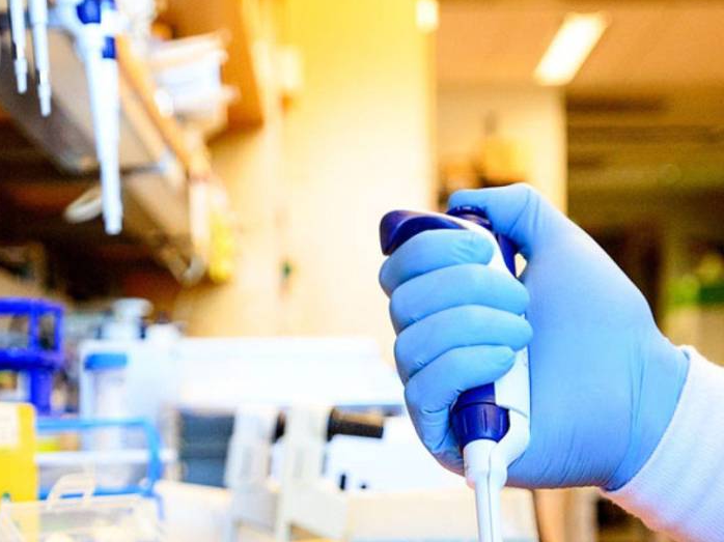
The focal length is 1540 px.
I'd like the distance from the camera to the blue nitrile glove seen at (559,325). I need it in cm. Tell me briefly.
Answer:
71.9 cm.
